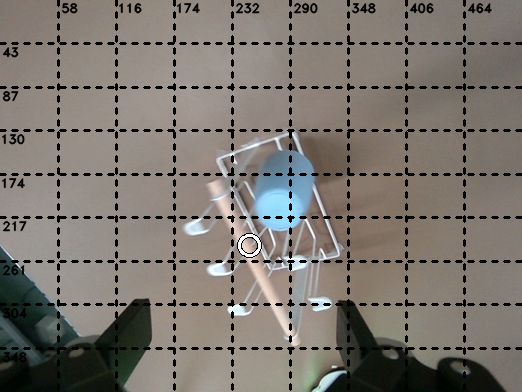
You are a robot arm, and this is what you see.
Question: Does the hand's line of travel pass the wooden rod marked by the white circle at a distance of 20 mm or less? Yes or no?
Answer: Yes

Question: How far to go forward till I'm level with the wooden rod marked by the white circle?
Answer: 196 mm

